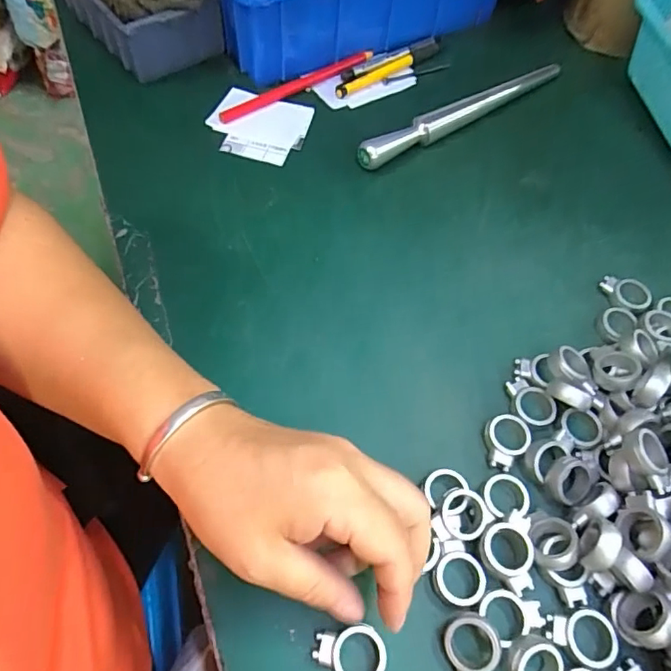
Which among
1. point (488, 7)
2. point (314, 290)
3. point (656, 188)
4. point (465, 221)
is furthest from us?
point (488, 7)

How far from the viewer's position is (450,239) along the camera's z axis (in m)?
0.395

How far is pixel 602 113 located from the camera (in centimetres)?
48.8

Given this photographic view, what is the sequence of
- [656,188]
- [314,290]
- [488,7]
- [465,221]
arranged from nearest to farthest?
[314,290]
[465,221]
[656,188]
[488,7]

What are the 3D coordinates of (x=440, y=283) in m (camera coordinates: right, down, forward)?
(0.077, -0.038, 0.378)

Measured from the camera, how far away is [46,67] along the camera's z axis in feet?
5.419

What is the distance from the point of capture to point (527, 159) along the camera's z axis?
440 mm

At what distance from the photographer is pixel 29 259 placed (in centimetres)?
25.5

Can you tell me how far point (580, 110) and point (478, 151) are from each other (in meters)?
0.129

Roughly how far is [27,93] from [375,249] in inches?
71.08

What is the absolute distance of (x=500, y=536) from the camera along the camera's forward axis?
286 millimetres

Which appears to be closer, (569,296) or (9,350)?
(9,350)

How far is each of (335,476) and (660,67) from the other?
1.493 ft

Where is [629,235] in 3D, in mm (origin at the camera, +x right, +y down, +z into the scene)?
(232, -79, 408)

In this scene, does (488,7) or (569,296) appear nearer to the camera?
(569,296)

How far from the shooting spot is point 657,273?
0.389 m

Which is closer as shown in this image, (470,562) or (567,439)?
(470,562)

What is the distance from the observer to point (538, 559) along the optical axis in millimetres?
270

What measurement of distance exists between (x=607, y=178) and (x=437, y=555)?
1.155 feet

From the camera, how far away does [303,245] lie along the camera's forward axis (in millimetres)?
382

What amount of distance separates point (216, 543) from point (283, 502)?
0.036m

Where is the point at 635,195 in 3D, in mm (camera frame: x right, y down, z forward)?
(254, -119, 437)

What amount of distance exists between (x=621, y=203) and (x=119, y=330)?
0.399 m
